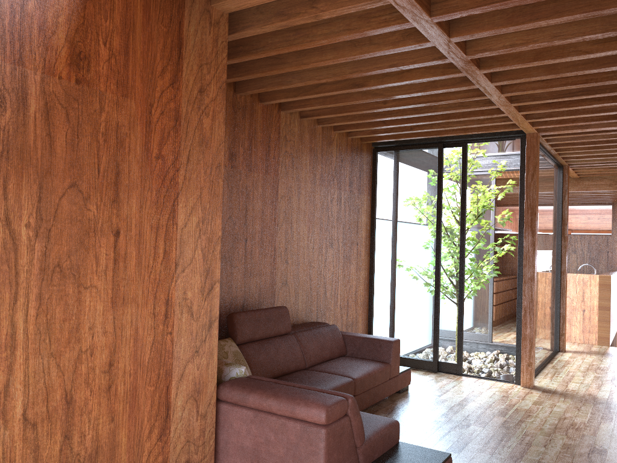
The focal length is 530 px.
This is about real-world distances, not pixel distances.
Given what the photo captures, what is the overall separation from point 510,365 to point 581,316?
64.5 inches

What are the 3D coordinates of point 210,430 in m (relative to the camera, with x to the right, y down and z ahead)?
(-0.49, 0.90, 2.45)

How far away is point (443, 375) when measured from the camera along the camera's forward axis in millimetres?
5178

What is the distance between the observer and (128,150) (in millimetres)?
2041

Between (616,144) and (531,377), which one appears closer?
(531,377)

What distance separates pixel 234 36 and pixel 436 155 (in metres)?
3.06

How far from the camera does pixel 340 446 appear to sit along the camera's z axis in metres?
2.32

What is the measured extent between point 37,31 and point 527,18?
6.83 feet

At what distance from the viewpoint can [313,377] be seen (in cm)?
368

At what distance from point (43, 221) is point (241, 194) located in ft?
7.14

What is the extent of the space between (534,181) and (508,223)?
567cm

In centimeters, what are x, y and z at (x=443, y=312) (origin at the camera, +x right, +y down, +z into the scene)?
(126, 77, 531)

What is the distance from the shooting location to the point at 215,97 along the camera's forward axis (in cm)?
244

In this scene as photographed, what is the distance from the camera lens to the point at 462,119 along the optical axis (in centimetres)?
438

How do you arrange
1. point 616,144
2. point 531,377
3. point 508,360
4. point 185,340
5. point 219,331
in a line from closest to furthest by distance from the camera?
point 185,340
point 219,331
point 531,377
point 616,144
point 508,360

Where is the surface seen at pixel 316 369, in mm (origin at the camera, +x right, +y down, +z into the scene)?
(-5, 996, 3954)

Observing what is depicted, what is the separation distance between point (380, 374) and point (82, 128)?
9.65ft

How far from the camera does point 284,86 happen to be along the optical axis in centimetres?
362

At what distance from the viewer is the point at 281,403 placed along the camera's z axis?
7.66ft

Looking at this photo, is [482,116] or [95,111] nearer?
[95,111]

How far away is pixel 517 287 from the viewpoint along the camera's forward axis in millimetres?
4919

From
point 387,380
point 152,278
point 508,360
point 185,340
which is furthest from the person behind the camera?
point 508,360

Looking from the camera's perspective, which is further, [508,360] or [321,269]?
[508,360]
